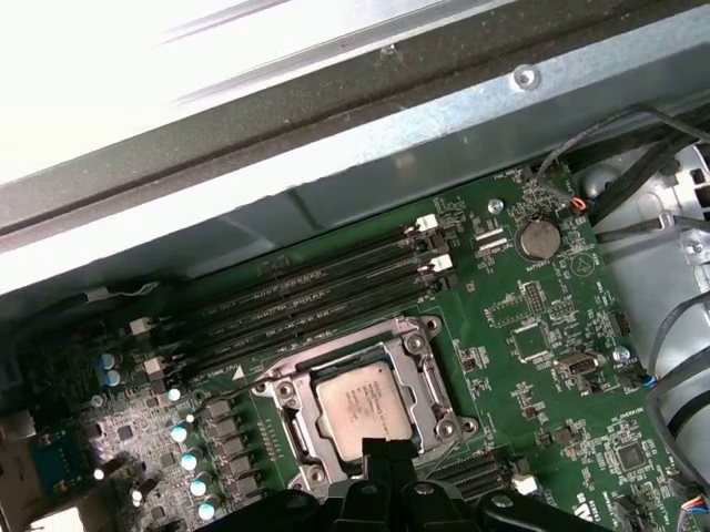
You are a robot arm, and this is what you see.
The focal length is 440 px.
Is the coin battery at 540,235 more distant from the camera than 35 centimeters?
no
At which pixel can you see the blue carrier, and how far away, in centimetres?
blue carrier not found
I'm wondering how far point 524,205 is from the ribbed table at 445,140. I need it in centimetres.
not in frame
